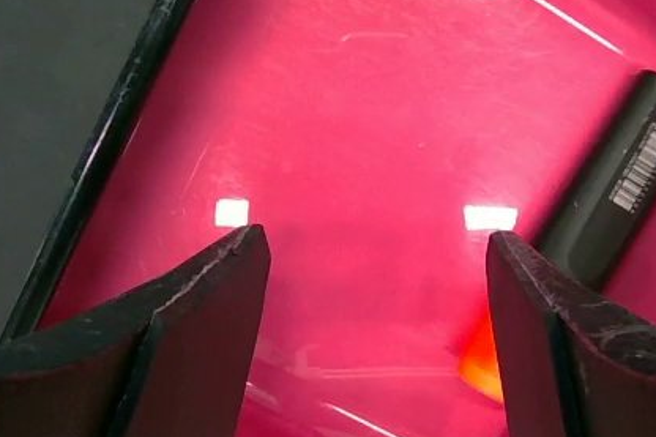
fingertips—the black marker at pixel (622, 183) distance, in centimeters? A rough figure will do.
Distance is 8 centimeters.
